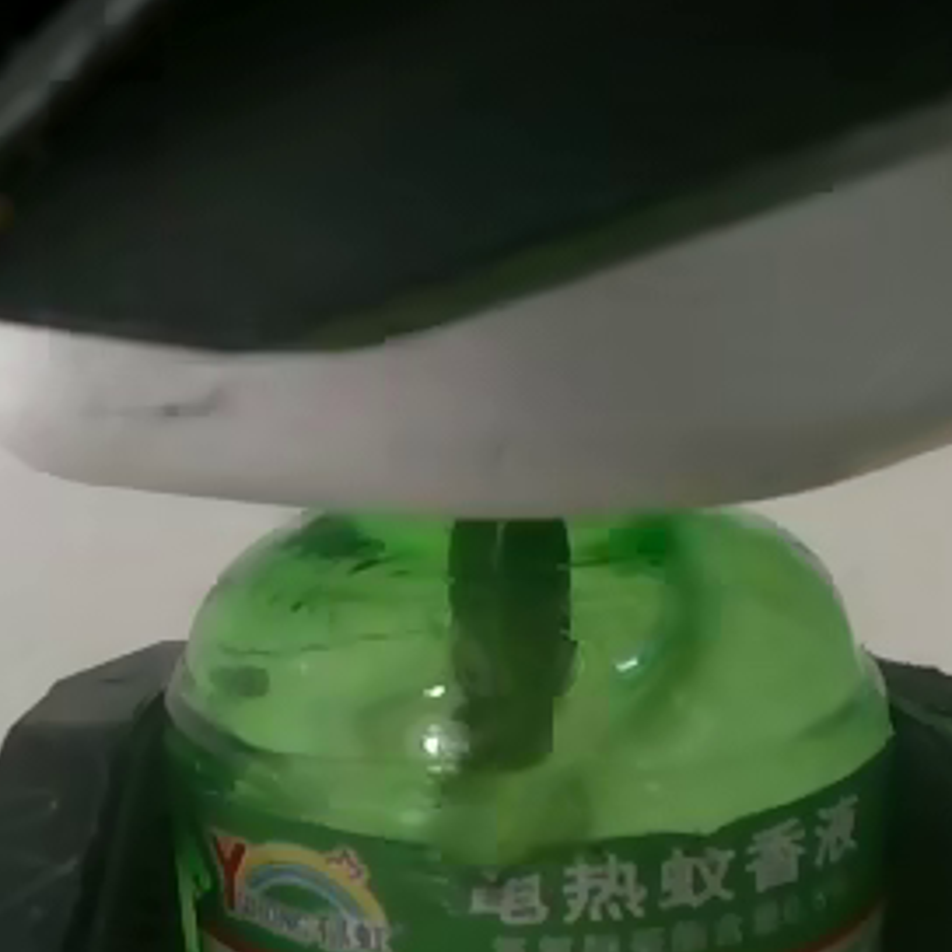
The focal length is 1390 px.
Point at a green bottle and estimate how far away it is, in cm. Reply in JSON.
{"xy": [530, 785], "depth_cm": 6.7}
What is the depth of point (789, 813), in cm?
6.8
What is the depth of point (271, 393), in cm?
5.6
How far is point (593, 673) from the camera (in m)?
0.07
